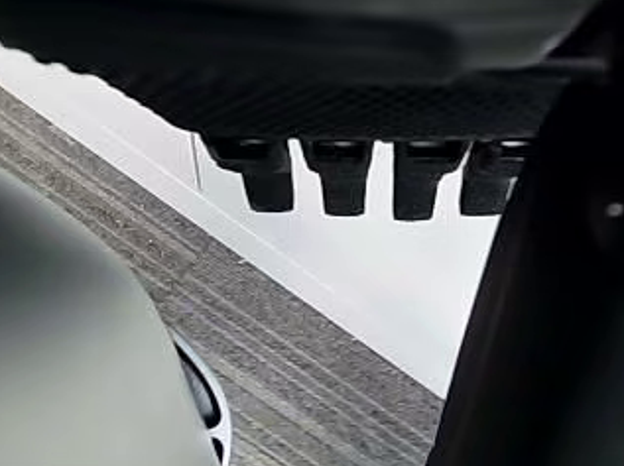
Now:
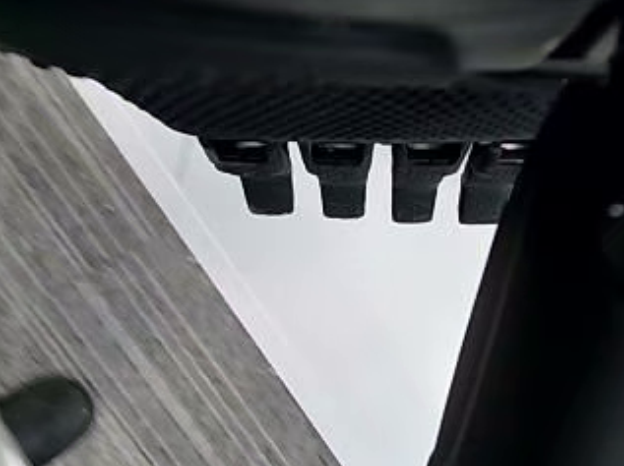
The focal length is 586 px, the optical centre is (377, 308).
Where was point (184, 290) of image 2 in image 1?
[245, 292]
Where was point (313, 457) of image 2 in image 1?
[420, 405]
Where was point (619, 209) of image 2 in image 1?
on the gripper
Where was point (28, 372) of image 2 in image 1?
hidden
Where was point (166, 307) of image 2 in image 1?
[235, 314]
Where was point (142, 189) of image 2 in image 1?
[173, 213]
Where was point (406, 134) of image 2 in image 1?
on the gripper
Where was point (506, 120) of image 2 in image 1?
on the gripper
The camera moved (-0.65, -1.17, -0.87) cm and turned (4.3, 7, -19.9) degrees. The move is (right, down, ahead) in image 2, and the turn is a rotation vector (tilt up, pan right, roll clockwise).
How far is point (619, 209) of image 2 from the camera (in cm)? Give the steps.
Same point in image 1: it moves with the camera, so can't triangulate
Estimated depth: about 4.2 cm
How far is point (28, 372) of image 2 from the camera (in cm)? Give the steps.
Same point in image 1: hidden, so can't triangulate
Estimated depth: about 54.0 cm
